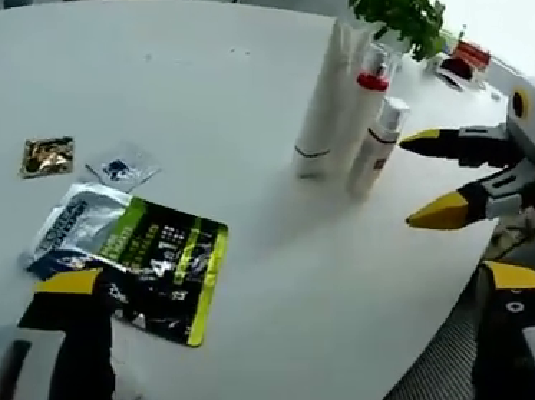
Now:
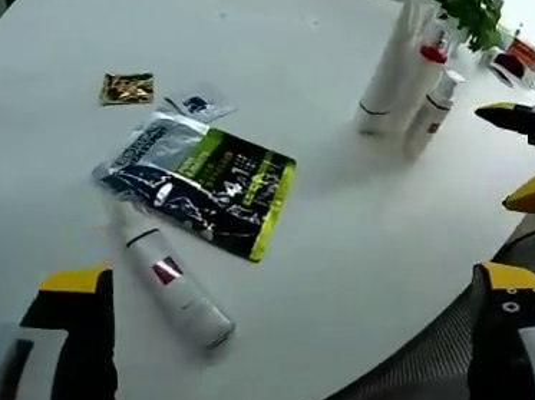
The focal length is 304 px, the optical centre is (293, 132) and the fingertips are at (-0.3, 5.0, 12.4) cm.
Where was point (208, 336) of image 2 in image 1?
out of view
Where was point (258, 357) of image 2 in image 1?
out of view
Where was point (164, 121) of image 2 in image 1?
[84, 193]
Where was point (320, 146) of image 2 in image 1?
[255, 202]
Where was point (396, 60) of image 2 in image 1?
[331, 93]
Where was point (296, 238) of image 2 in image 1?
[237, 312]
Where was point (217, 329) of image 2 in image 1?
out of view
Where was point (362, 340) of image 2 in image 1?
out of view
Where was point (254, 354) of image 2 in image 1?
out of view
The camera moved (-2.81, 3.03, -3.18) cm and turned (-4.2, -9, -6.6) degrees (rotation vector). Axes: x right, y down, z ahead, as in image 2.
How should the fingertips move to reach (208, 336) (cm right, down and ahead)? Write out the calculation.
Match in image 1: out of view, so can't triangulate
Depth ≈ 14.0 cm
Right of the camera ≈ -4.9 cm
Down from the camera ≈ 11.6 cm
Offset = (right, down, depth) - fingertips = (-4.9, 11.6, 14.0) - (-0.3, 5.0, 12.4) = (-4.6, 6.6, 1.6) cm
Would closing now pinch that exact spot? no
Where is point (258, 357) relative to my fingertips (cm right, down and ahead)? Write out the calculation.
Match in image 1: out of view, so can't triangulate
Depth ≈ 15.8 cm
Right of the camera ≈ -2.3 cm
Down from the camera ≈ 14.8 cm
Offset = (right, down, depth) - fingertips = (-2.3, 14.8, 15.8) - (-0.3, 5.0, 12.4) = (-2.0, 9.8, 3.4) cm
Would closing now pinch that exact spot? no
